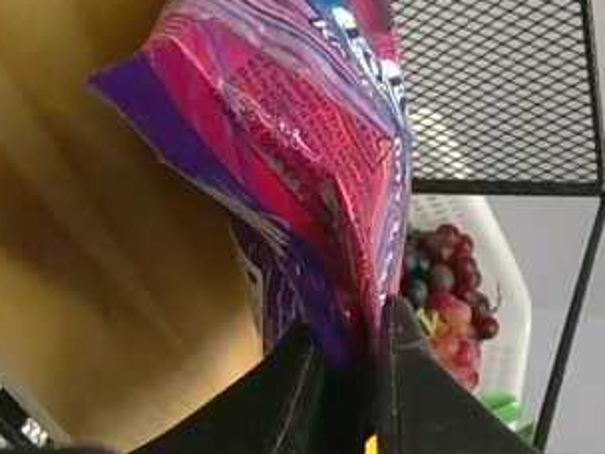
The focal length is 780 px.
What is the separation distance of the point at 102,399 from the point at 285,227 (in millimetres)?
78

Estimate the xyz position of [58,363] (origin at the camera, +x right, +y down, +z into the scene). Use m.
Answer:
(-0.049, 0.028, 0.164)

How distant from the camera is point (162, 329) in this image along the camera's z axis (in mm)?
189

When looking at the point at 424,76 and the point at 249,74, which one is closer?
the point at 249,74

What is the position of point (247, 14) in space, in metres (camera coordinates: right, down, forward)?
(-0.009, -0.034, 0.126)

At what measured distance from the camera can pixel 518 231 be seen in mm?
689

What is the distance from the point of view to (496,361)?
0.711 metres

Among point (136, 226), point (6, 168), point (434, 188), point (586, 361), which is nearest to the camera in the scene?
point (6, 168)

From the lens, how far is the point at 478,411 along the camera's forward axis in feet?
0.294

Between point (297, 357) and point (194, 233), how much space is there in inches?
3.51

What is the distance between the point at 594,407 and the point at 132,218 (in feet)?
2.215

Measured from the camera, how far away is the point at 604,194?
9.95 inches

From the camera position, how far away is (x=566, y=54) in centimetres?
22.5

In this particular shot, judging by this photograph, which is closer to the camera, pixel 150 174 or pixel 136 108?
pixel 136 108

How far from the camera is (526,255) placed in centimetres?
72.5

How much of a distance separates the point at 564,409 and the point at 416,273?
331 mm

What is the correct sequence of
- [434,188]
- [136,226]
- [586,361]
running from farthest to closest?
[586,361] → [434,188] → [136,226]

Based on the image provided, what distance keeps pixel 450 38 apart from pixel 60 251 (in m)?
0.136

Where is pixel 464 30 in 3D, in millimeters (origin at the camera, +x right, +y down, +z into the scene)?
(50, -60, 234)

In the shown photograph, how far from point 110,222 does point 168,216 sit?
1.8 cm

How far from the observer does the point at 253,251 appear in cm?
13.5

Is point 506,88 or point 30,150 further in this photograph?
point 506,88

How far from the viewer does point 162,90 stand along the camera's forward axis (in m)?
0.112
